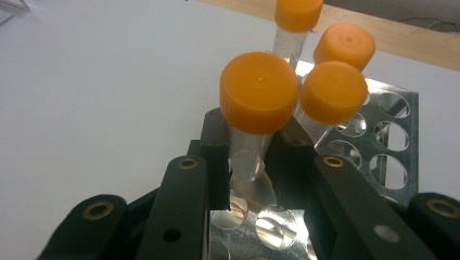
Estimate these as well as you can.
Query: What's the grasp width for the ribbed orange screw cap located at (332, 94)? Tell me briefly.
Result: About 2.0 cm.
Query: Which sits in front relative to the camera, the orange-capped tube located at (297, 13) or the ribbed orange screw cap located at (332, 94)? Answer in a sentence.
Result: It looks like the ribbed orange screw cap is nearer.
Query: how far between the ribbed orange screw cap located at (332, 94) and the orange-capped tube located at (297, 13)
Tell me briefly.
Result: Best guess: 4.8 cm.
